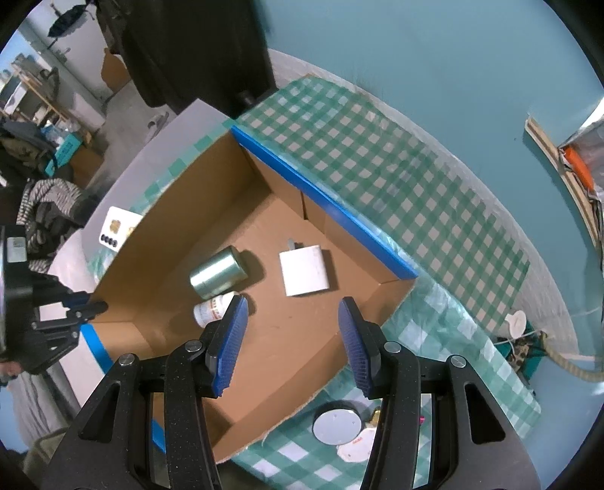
**Using the round grey disc at (338, 426) as the origin, is the white power bank at (302, 266) up or down along the image's vertical axis?**
up

**Would the gripper, opening to 2 centimeters, be wide enough for the white power bank at (302, 266)? Yes or no?**
no

